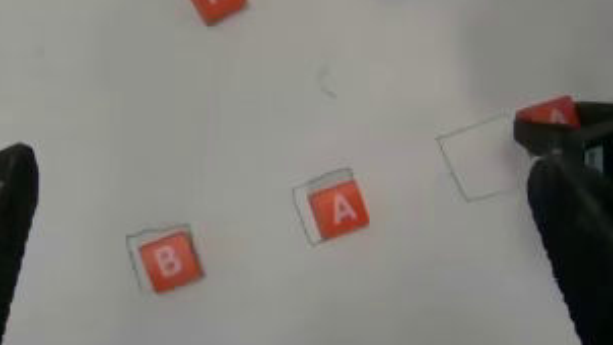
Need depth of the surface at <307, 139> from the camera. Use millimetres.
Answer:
The surface at <307, 139> sits about 436 mm away.
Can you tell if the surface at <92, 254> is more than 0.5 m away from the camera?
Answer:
no
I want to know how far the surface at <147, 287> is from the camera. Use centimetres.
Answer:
That's 39.5 cm.
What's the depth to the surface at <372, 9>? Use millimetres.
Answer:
462 mm.
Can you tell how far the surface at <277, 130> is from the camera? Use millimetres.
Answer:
I'd estimate 432 mm.
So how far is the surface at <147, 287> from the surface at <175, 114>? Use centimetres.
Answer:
About 11.1 cm apart.
